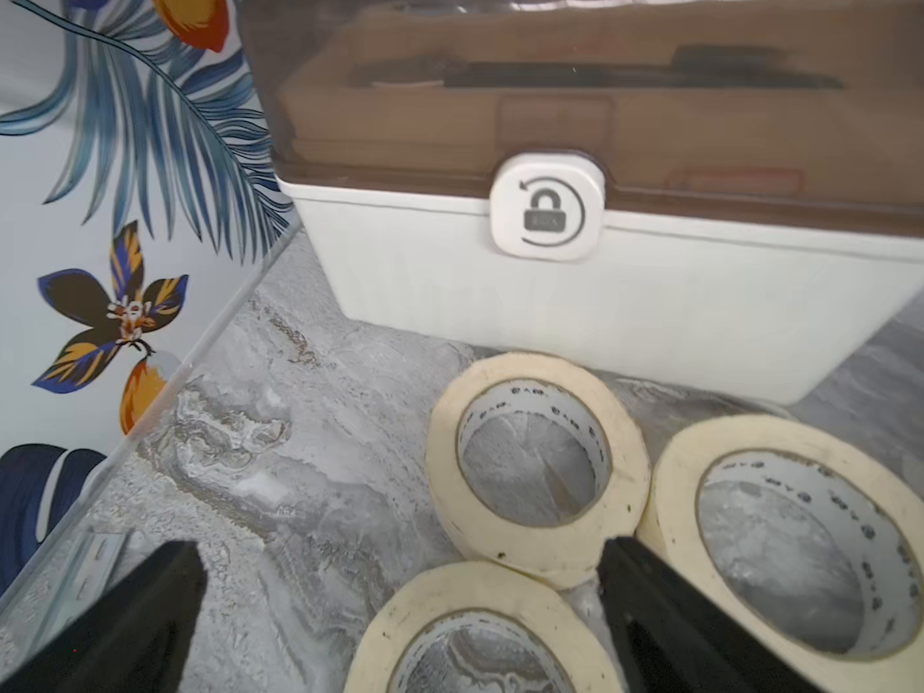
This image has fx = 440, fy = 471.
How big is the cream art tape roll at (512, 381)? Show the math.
Actual size ≈ 11.3 cm
Edges: (502, 564), (571, 364)
Size in the image = √((571 - 502)² + (564 - 364)²) = 212 px
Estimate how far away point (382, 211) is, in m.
0.25
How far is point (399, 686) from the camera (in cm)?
19.5
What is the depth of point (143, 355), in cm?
35.8
